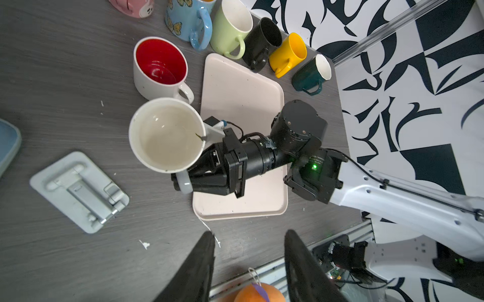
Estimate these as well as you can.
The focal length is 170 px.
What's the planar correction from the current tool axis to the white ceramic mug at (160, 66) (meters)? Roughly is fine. left: 0.18 and up: 0.07
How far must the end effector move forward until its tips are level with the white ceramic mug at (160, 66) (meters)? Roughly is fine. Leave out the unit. 0.33
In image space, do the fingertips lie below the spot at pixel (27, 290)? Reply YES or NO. NO
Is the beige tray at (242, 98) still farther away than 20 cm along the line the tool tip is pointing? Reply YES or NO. YES
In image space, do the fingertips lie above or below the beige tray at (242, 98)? below
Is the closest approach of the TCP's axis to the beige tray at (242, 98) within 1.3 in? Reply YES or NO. YES
